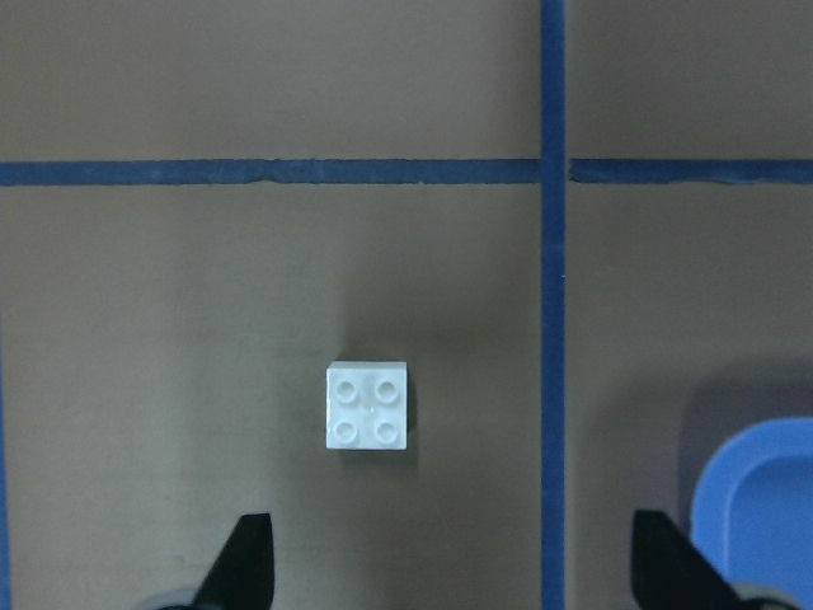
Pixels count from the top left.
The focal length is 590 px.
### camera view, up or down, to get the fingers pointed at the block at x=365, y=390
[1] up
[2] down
1

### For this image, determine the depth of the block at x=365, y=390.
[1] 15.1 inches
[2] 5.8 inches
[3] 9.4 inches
3

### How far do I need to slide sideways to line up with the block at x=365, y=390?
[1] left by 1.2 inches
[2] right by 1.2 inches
1

